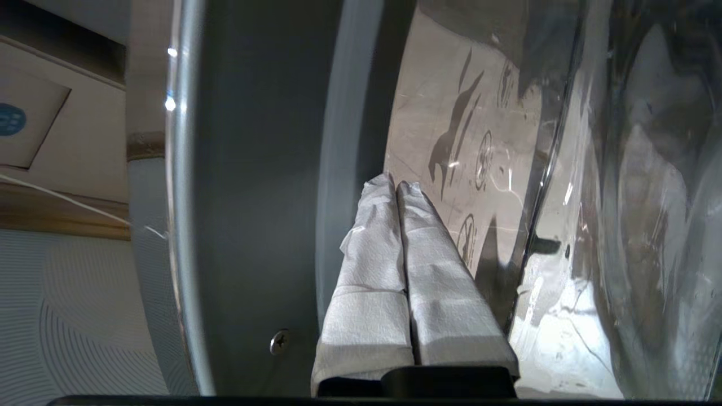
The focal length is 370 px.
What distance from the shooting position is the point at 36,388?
781mm

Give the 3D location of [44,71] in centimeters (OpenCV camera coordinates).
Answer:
(-72.0, -31.1, 82.8)

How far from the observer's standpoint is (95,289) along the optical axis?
1.01 meters

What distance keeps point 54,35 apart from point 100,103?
170 millimetres

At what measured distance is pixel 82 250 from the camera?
1070mm

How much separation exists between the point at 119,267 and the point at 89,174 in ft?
0.94

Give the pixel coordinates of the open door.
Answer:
[485, 141]

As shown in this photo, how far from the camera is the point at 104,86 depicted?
0.91 meters

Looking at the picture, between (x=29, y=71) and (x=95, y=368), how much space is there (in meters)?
0.70

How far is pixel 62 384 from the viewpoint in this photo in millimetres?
809

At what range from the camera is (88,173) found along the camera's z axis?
1.04 meters

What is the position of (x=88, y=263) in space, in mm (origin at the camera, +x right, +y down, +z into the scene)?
(-788, 162, 1052)

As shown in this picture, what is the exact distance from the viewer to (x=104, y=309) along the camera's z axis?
0.98m

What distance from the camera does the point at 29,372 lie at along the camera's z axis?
796 mm

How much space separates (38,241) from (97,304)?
25.6 cm
